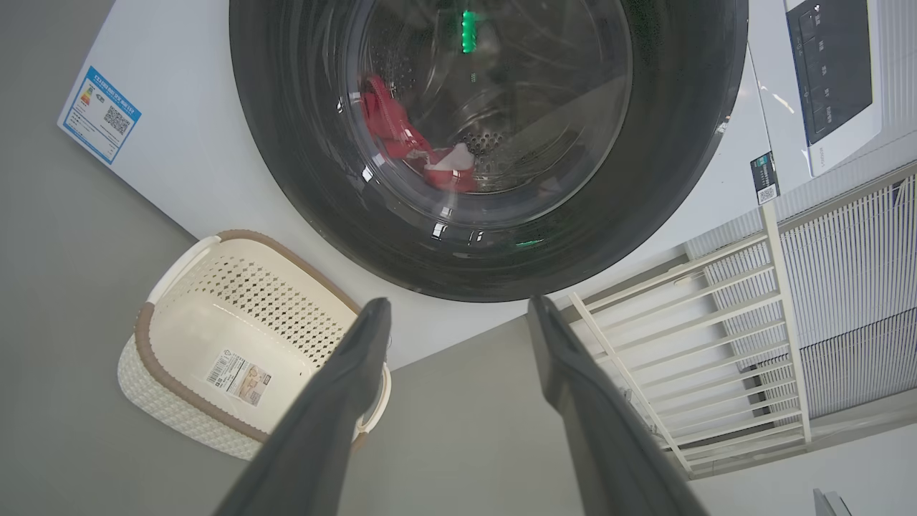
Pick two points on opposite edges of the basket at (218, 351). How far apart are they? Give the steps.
Physical size: about 24.5 cm
Opposite edges: (165, 423), (292, 254)
Size in pixels = sqrt((292 - 165)^2 + (423 - 254)^2) = 211 px
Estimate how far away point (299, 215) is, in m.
0.47
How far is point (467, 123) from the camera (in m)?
0.47
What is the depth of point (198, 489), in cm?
39.9
